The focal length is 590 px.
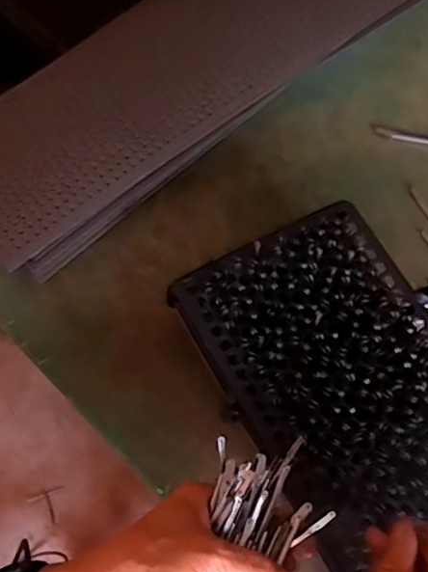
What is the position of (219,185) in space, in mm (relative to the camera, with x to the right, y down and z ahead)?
(4, -83, 538)

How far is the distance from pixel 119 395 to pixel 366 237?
216 millimetres

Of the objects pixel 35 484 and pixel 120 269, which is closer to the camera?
pixel 120 269

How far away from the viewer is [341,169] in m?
0.542

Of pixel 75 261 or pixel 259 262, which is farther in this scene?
pixel 75 261

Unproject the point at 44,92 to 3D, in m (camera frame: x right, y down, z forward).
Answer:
(-0.144, -0.158, 0.531)

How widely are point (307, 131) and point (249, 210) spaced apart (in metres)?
0.091

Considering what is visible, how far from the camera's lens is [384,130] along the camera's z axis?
55.9 cm

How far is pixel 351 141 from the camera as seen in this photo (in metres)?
0.553

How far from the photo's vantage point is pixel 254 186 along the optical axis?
53.7 cm

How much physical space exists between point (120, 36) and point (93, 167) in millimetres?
136

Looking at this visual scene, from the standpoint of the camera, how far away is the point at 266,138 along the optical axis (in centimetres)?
55.1

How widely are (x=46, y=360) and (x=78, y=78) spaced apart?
0.243m

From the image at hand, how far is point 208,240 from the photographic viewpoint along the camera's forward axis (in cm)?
52.1

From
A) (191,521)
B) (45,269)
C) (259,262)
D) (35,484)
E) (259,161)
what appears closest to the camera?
(191,521)

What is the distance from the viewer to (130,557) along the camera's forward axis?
275 mm

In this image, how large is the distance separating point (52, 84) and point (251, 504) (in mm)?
394

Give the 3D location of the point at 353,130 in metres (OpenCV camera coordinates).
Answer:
(0.123, -0.132, 0.558)

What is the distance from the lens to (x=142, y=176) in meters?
0.504

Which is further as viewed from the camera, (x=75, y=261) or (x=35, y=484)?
(x=35, y=484)

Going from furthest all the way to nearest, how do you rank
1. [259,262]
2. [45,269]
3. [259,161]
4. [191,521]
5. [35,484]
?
1. [35,484]
2. [259,161]
3. [45,269]
4. [259,262]
5. [191,521]

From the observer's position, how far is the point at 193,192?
1.759 ft

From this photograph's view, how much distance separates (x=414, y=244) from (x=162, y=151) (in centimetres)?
22.4
